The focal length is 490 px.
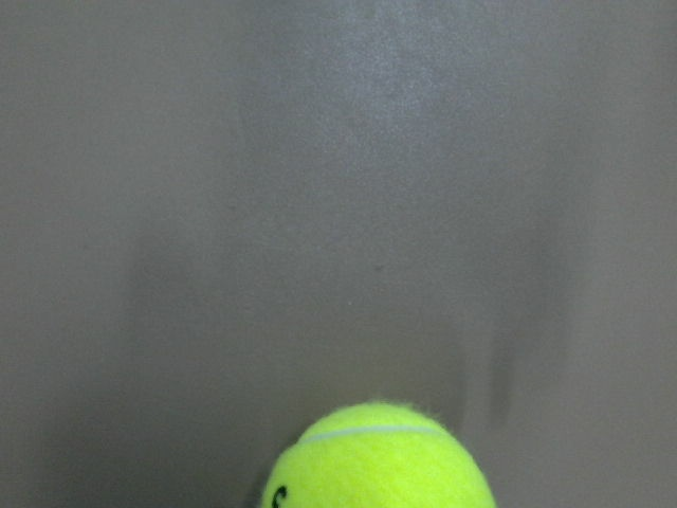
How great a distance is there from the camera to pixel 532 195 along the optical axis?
187 millimetres

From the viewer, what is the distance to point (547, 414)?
18.7cm

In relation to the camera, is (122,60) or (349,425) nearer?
(349,425)

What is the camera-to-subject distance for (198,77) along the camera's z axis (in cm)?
17.3

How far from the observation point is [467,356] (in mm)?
183

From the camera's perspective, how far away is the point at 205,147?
17.3cm

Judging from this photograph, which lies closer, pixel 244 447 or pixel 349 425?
pixel 349 425

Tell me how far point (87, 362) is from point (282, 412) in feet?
0.230

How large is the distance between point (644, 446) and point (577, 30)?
165 mm

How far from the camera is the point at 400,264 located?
0.181 m

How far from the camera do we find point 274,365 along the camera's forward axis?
0.576 feet

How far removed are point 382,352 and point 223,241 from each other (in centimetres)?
7.0

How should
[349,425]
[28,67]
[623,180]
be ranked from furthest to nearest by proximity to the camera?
[623,180]
[28,67]
[349,425]

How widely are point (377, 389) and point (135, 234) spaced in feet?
0.337

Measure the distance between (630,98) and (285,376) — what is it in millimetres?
171

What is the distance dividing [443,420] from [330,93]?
128 millimetres

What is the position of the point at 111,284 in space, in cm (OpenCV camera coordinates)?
(-7.9, 1.1, 17.0)

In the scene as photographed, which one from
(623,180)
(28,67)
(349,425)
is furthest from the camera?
(623,180)

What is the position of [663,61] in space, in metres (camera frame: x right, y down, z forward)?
(0.129, -0.076, 0.193)

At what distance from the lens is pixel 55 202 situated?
0.551 ft

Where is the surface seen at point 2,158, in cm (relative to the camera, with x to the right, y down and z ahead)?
(-11.5, -3.2, 16.6)

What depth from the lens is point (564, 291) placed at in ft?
0.616
